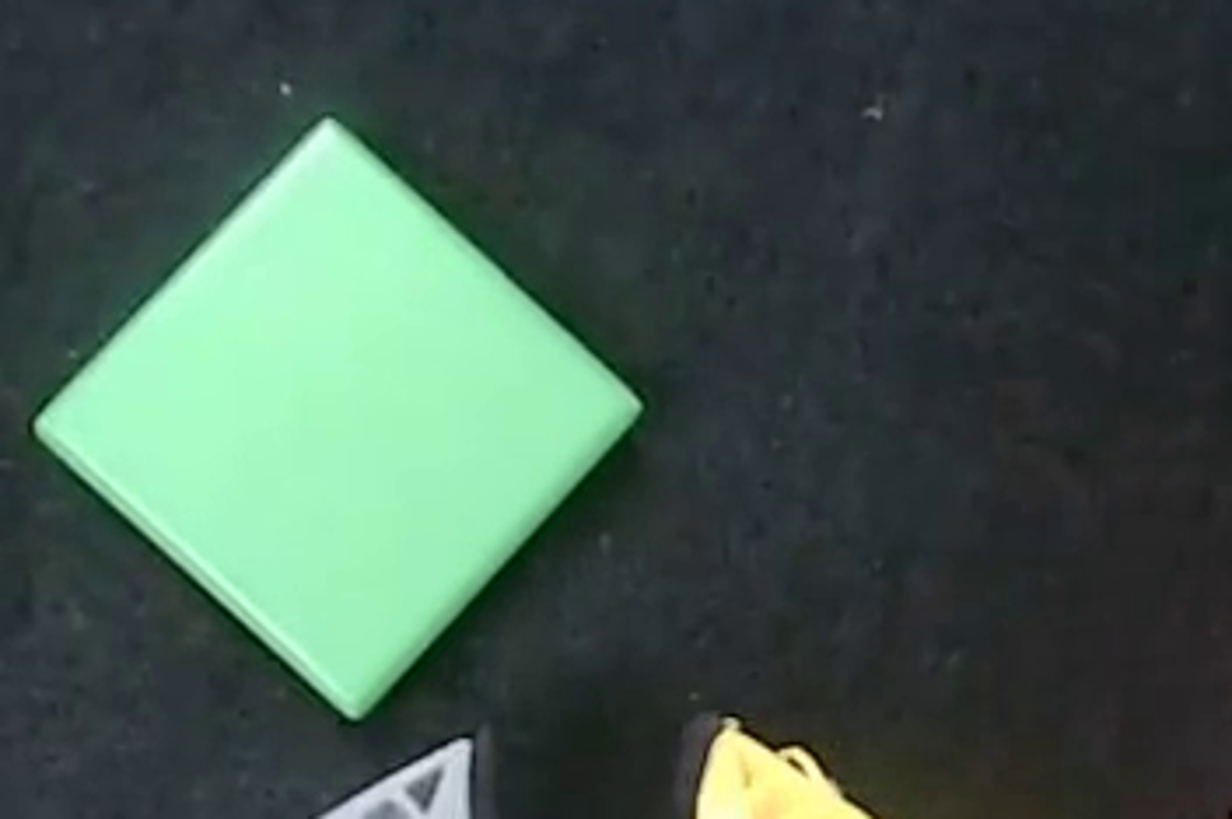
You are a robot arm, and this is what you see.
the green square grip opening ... 3.4 cm
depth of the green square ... 12.7 cm
